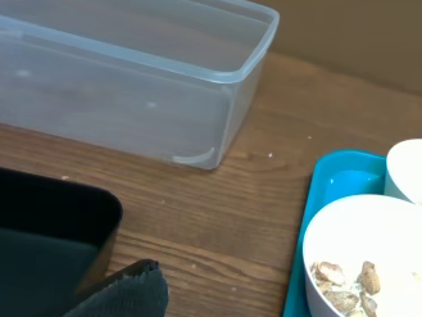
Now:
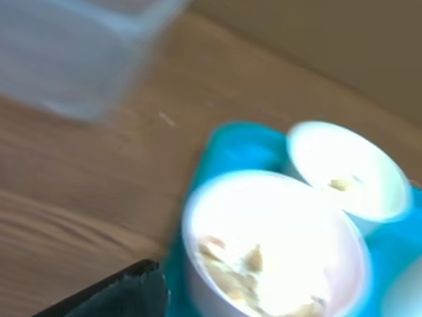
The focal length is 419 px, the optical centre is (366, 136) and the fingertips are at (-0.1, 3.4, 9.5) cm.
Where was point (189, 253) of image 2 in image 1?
[310, 280]
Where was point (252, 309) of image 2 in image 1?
out of view
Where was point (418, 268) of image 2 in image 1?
out of view
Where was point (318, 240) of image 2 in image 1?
out of view
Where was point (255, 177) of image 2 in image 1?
[359, 201]
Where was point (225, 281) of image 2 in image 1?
[345, 305]
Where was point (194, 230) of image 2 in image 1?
[309, 257]
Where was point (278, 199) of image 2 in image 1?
[383, 219]
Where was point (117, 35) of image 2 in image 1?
[221, 88]
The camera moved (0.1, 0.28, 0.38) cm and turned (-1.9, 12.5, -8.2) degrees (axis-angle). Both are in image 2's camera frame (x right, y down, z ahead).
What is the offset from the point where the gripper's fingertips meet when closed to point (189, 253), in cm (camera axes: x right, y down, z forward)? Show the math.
In image 1: (310, 280)
Lens distortion: small
Corrected for the turn = (310, 280) rotated by (1.9, -12.5, 8.2) degrees = (193, 256)
Disparity in x = 193 - 189 = 4 px, too small to triangulate
Depth ~ 22.5 cm
Right of the camera ~ -9.6 cm
Down from the camera ~ 6.4 cm
Offset = (right, down, depth) - fingertips = (-9.6, 6.4, 22.5) - (-0.1, 3.4, 9.5) = (-9.5, 3.0, 13.0) cm
Between the fingers? no
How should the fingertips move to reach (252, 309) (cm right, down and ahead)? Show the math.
In image 1: out of view, so can't triangulate
Depth ~ 25.8 cm
Right of the camera ~ -7.1 cm
Down from the camera ~ 10.8 cm
Offset = (right, down, depth) - fingertips = (-7.1, 10.8, 25.8) - (-0.1, 3.4, 9.5) = (-7.0, 7.4, 16.3) cm
Between the fingers? no
